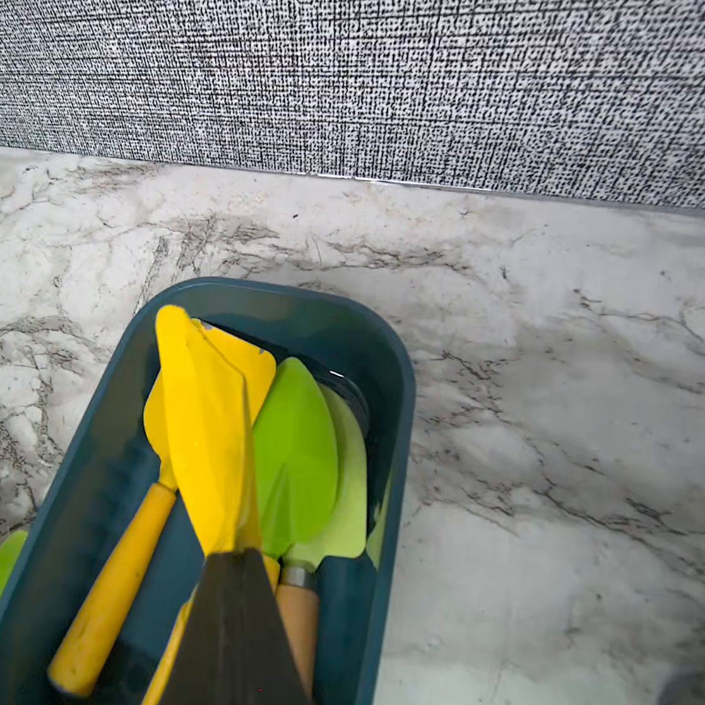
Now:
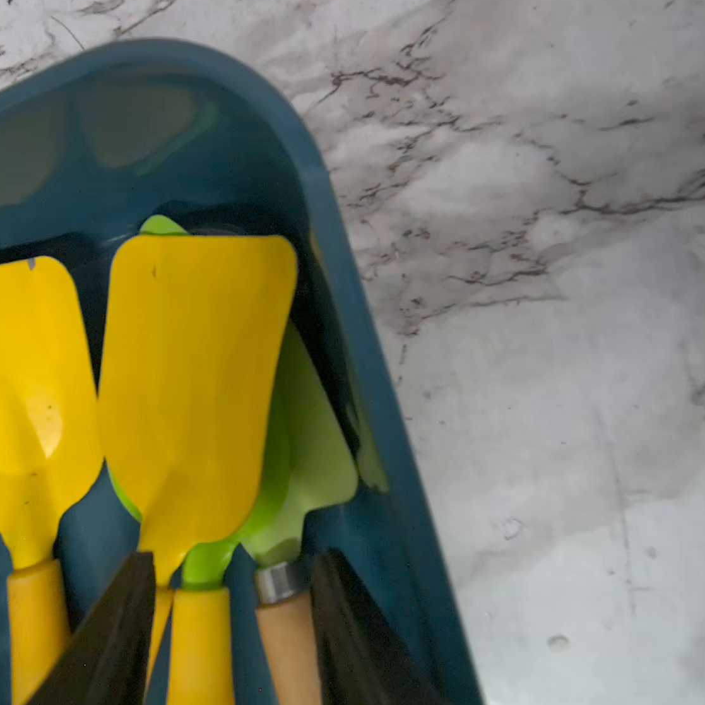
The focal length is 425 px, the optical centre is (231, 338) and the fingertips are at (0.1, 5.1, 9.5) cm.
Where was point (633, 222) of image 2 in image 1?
[571, 519]
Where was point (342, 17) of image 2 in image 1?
[461, 327]
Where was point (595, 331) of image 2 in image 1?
[527, 563]
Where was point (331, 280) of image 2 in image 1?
[396, 448]
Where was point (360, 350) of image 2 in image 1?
[393, 491]
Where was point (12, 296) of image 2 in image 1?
[240, 358]
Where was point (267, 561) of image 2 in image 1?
[297, 564]
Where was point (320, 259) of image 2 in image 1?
[397, 435]
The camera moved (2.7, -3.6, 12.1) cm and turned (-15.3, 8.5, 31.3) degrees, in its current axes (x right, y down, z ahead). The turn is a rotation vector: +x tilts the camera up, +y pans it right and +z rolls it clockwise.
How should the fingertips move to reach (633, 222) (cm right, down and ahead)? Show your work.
Match in image 1: (571, 519)
Lens distortion: small
Without the rotation = (571, 519) rotated by (15.3, -8.5, -31.3) degrees = (485, 231)
Disparity in x = 485 - 633 = -148 px
Pixels from centre = 485 - 231 = 254 px
Depth = (focal length · move right - pixels from centre · move ahead) / disparity = (425 · 2.7 - 254 · 12.1) / (-148) = (1147.5 - 3073.4) / (-148) = -1925.9 / (-148) = 13.0 cm
Right of the camera ≈ 12.4 cm
Down from the camera ≈ -3.3 cm
Offset = (right, down, depth) - fingertips = (12.4, -3.3, 13.0) - (0.1, 5.1, 9.5) = (12.3, -8.4, 3.5) cm
Is that point where the fingertips would close? no
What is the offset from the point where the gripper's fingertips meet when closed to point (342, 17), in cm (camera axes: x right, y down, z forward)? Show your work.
Match in image 1: (461, 327)
Lens distortion: small, but non-square pixels can throw off triangulation
Depth ≈ 15.6 cm
Right of the camera ≈ 4.1 cm
Down from the camera ≈ -11.0 cm
Offset = (right, down, depth) - fingertips = (4.1, -11.0, 15.6) - (0.1, 5.1, 9.5) = (4.0, -16.1, 6.1) cm
Is that point where the fingertips would close? no
